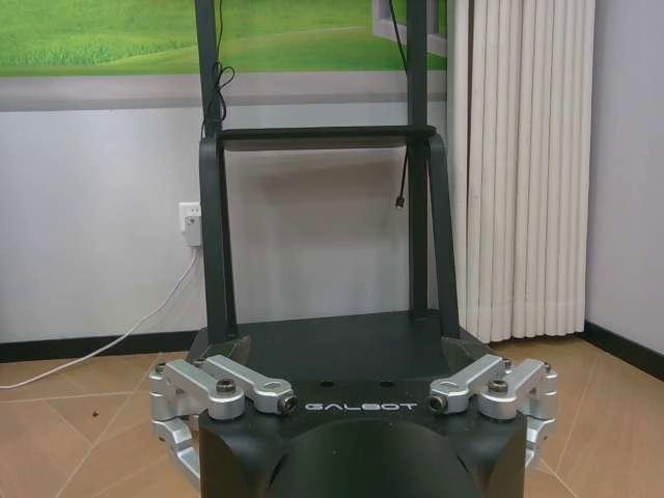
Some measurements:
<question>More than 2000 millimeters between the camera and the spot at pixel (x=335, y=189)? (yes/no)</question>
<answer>No.</answer>
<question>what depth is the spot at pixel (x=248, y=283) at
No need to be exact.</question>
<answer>1189 millimeters.</answer>
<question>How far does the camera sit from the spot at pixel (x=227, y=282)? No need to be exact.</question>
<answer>1043 millimeters.</answer>
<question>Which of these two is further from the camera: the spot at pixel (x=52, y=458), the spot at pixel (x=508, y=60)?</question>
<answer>The spot at pixel (x=508, y=60).</answer>
